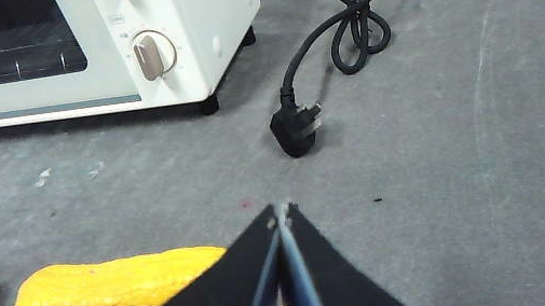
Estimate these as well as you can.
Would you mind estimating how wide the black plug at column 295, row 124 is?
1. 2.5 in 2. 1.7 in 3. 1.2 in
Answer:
3.
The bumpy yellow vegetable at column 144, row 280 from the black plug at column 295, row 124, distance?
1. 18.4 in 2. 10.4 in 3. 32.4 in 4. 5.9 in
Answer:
4.
